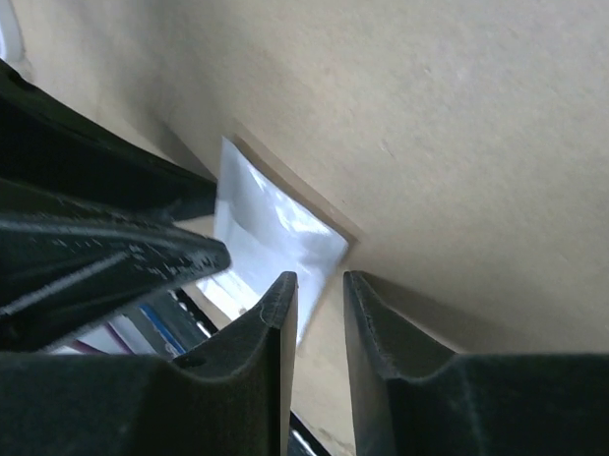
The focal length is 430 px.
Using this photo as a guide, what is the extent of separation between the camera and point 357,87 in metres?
0.113

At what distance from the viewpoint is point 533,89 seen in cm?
8.3

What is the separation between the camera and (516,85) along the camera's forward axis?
85 mm

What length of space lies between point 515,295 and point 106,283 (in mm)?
128

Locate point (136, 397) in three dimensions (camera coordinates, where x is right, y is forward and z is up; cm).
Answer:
(-1.3, 3.3, -1.3)

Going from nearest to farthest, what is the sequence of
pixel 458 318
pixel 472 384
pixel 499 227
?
1. pixel 472 384
2. pixel 499 227
3. pixel 458 318

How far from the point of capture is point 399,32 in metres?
0.098

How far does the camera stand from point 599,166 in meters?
0.081

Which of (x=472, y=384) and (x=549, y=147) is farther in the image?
(x=549, y=147)

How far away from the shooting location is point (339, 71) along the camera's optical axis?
0.374 feet

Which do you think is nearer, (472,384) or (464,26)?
(472,384)

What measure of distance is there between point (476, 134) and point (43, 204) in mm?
117

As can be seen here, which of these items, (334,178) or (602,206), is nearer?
(602,206)

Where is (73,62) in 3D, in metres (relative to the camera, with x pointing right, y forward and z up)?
(-0.122, 0.231, 0.088)

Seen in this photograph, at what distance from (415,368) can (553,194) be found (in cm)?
6.9

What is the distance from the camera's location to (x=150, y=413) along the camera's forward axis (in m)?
0.035

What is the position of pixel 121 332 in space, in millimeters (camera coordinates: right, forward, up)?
(-170, 405, -98)

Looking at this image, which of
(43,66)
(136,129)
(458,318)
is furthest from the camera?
(43,66)

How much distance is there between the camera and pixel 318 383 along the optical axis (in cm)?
20.7

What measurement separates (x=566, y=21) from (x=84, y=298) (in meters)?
0.156

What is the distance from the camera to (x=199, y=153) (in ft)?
0.604

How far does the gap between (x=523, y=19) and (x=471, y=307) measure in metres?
0.074
